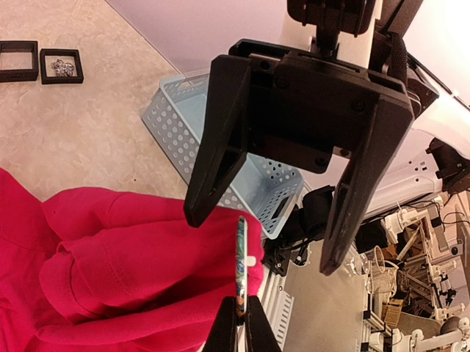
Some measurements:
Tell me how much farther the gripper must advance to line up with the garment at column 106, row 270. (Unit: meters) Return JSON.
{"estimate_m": 0.018}
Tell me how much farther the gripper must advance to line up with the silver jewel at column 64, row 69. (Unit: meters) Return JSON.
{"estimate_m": 0.295}
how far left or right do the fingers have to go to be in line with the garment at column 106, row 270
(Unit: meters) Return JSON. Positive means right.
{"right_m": -0.064}
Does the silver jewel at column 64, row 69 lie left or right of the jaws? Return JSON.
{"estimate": "left"}
